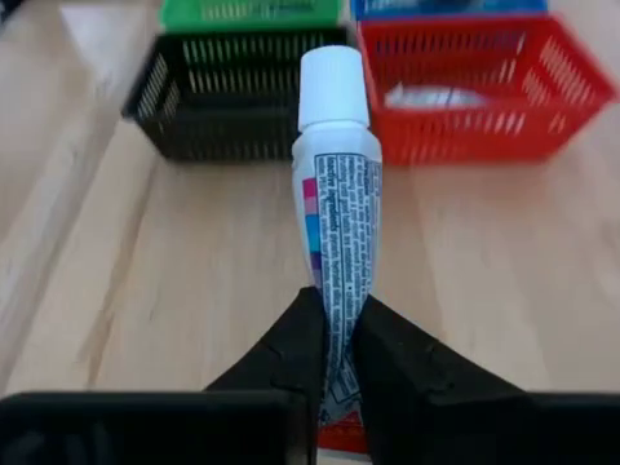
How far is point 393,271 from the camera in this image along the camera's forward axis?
0.249 meters

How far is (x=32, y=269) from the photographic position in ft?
0.831

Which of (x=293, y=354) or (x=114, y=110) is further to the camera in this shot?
(x=114, y=110)

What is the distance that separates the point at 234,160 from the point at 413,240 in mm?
141

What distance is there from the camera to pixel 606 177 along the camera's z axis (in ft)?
0.959

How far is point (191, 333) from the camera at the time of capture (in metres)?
0.227

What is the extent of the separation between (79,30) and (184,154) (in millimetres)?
271

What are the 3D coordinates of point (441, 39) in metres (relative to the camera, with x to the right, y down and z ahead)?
(0.100, -0.148, 0.326)

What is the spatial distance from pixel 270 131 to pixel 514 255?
0.170 m

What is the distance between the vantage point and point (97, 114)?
1.144 ft

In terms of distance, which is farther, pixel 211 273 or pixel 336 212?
pixel 211 273

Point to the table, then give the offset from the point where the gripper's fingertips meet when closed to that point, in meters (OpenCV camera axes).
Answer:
(134, 284), offset (-0.111, 0.012, 0.137)

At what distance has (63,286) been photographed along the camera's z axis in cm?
24.6

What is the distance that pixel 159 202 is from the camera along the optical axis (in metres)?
0.286

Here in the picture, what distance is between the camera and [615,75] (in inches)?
14.29

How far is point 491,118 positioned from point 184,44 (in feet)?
0.773

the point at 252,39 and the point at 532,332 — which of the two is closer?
the point at 532,332

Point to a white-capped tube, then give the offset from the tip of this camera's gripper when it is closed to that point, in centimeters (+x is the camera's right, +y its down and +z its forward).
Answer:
(336, 181), offset (0.0, -3.1, -1.5)

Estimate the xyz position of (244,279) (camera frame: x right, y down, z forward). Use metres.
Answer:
(-0.039, 0.028, 0.247)
